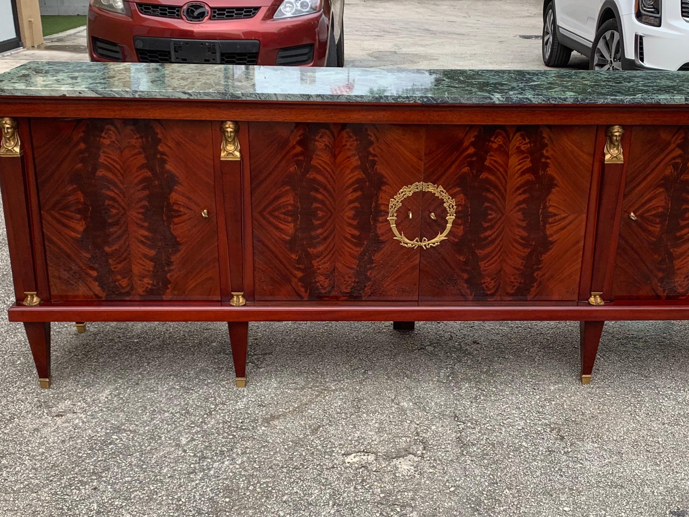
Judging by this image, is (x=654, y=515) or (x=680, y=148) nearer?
(x=654, y=515)

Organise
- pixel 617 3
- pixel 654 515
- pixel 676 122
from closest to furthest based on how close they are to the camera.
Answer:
1. pixel 654 515
2. pixel 676 122
3. pixel 617 3

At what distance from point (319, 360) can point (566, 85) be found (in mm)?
1635

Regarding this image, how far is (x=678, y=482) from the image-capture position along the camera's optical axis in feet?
10.1

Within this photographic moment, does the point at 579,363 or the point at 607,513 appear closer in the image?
the point at 607,513

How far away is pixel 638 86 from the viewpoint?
11.9ft

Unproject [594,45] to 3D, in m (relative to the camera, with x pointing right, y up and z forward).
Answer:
(2.66, 2.26, 9.46)

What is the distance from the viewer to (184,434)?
3441mm

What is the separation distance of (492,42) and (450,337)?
1130 centimetres

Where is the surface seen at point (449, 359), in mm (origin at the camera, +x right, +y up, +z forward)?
(489, -471, 4112)

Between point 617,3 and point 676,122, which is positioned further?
point 617,3

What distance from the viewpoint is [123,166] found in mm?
3530

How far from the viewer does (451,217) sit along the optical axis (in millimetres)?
3592

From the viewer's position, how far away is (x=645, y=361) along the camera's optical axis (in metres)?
4.07

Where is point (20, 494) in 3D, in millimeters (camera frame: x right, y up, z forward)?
(-1094, -803, 3048)

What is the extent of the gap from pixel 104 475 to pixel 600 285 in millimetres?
2094

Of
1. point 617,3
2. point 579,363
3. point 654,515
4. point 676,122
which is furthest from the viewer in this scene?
point 617,3

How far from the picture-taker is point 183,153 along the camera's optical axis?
11.5 feet

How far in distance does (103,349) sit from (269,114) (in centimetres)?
151

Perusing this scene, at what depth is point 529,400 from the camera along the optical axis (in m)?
3.70

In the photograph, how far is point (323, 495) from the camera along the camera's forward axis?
3032mm

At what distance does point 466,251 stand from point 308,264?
2.13 feet

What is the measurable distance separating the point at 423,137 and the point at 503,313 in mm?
807
